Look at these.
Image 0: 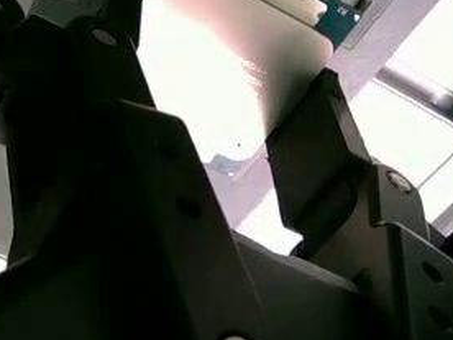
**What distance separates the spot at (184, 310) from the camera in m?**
0.069m.

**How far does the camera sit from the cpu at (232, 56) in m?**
0.145m.

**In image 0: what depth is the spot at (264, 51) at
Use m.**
0.145m.

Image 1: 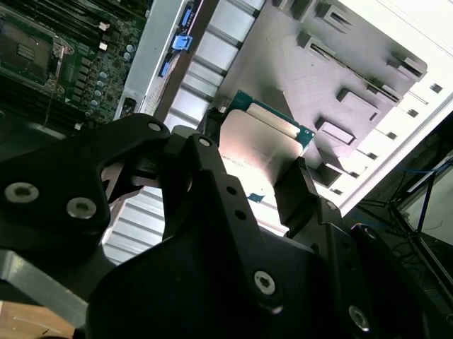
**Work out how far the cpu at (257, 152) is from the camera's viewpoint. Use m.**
0.152m.

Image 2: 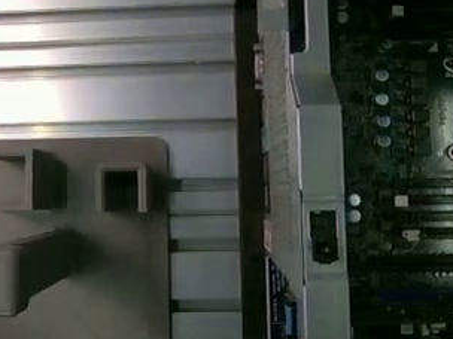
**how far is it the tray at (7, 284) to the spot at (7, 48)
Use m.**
0.209m.

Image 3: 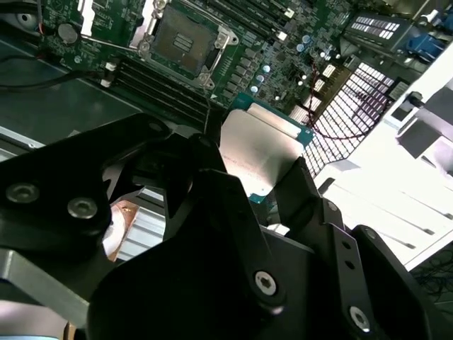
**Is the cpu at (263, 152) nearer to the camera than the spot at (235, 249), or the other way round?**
The spot at (235, 249).

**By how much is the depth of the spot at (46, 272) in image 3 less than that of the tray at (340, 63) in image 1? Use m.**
0.276m.

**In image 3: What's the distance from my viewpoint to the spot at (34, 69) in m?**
0.285m.

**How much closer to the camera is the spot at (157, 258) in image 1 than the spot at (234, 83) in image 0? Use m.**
0.082m.

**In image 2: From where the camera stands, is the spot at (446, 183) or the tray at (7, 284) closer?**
The tray at (7, 284).

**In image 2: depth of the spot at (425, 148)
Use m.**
0.375m.

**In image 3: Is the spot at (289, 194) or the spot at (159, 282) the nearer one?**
The spot at (159, 282).

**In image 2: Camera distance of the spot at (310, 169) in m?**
0.226m.

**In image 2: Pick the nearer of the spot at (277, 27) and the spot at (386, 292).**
The spot at (277, 27).

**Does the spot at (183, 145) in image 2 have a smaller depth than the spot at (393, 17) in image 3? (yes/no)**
No.

